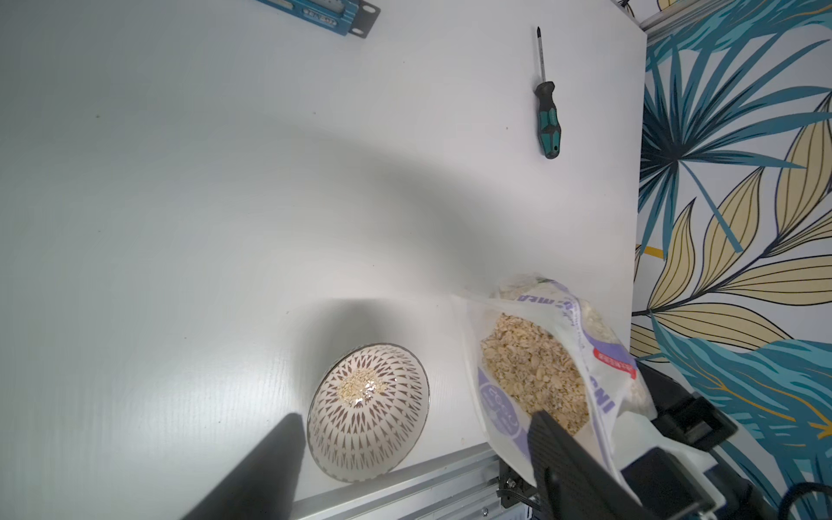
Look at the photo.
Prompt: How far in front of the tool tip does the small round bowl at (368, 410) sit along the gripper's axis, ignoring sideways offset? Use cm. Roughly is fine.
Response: About 14 cm, forward only.

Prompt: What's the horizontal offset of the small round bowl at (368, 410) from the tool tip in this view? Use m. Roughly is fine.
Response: Approximately 0.05 m left.

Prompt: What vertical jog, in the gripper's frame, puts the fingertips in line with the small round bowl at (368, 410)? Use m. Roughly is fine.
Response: Go 0.18 m down.

